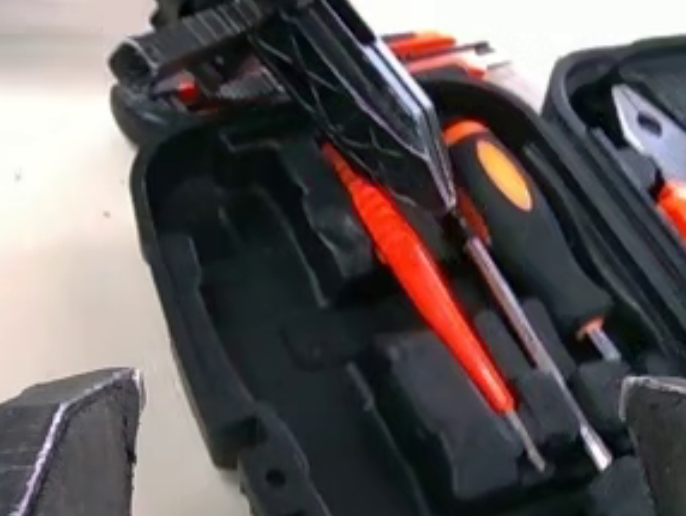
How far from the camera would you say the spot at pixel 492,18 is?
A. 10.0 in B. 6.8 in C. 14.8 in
C
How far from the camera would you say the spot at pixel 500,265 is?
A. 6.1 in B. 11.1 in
B
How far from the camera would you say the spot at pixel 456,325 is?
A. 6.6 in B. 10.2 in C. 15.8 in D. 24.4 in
B
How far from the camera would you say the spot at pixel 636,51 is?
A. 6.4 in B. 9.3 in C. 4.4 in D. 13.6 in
D
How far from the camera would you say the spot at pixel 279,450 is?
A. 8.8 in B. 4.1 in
A
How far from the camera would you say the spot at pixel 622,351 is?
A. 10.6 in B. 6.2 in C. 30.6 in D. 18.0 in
A
